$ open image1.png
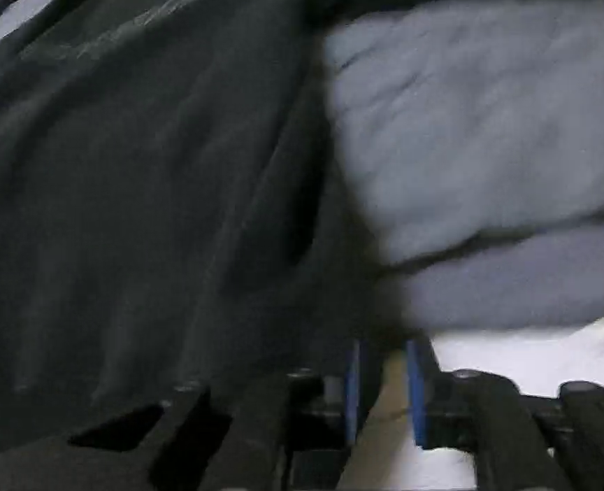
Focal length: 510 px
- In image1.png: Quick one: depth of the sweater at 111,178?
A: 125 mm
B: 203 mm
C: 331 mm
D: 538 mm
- C
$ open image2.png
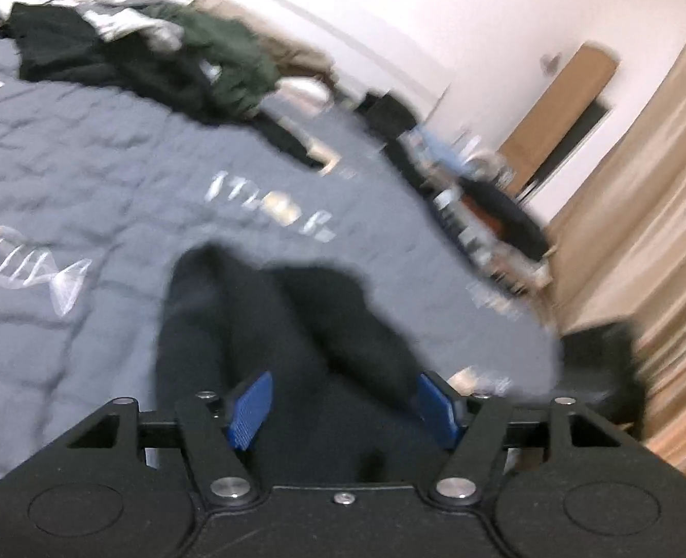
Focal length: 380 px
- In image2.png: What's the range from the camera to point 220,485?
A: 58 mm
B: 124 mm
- A
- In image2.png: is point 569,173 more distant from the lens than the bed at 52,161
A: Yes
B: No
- A
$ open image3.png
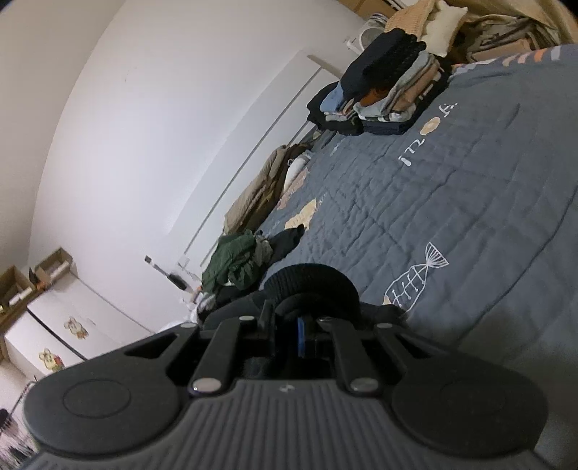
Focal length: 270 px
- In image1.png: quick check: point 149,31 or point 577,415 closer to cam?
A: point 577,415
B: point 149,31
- A
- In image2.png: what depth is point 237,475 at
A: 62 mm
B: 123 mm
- A
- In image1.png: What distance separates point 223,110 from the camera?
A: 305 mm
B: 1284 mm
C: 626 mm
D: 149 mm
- A
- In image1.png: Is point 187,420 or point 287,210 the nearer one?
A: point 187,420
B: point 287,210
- A
